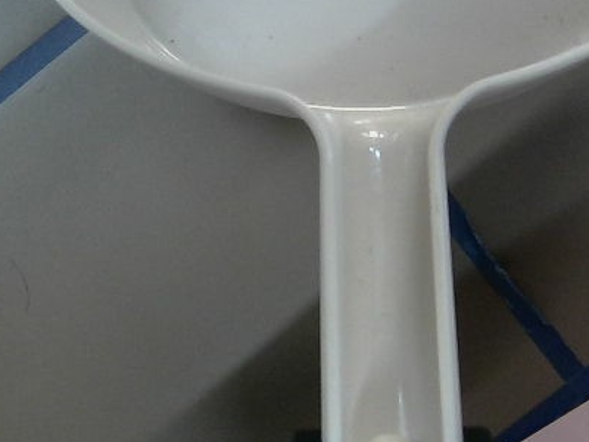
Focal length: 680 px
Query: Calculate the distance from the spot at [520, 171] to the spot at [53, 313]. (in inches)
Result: around 8 in
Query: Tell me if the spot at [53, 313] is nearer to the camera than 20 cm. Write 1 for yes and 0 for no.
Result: 0
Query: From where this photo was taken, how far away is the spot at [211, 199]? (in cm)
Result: around 27 cm
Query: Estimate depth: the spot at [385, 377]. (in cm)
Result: around 15 cm
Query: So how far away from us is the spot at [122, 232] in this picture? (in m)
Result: around 0.28 m
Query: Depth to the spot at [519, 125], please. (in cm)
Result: around 26 cm
